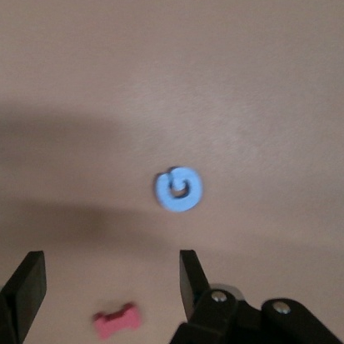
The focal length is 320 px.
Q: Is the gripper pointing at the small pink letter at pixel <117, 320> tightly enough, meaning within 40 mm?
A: No
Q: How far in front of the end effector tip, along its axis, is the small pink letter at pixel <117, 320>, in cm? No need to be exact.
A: 6 cm
